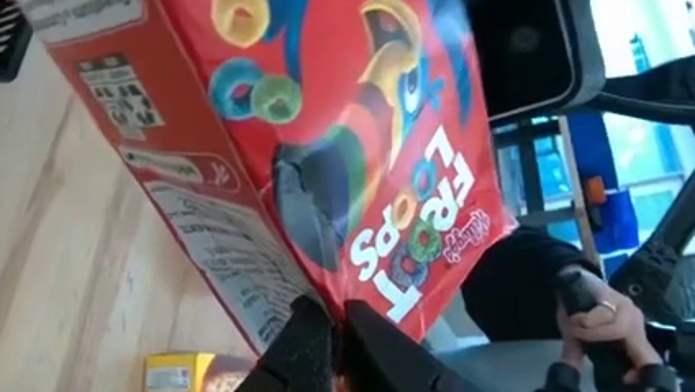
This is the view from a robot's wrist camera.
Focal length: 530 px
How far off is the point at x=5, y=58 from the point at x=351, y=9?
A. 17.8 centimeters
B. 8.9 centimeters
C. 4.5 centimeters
A. 17.8 centimeters

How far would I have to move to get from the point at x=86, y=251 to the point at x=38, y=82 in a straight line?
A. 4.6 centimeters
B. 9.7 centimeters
B. 9.7 centimeters

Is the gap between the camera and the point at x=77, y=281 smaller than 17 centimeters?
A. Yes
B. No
B. No

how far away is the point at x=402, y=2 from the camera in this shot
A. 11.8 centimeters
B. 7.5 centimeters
A. 11.8 centimeters

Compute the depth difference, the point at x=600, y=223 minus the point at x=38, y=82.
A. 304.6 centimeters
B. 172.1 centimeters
A. 304.6 centimeters

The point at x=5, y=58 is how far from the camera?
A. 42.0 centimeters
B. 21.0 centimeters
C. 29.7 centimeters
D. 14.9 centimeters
B. 21.0 centimeters

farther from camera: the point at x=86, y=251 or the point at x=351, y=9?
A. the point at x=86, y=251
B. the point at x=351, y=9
A. the point at x=86, y=251

